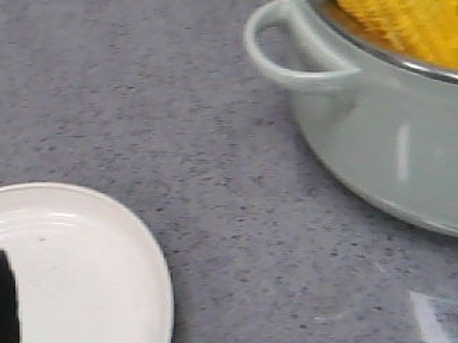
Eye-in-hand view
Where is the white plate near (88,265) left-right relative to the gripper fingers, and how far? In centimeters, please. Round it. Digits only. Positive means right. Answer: -8
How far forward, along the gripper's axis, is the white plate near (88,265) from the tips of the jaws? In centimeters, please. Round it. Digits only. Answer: 24
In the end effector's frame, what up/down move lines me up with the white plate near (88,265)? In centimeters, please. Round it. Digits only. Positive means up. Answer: -16
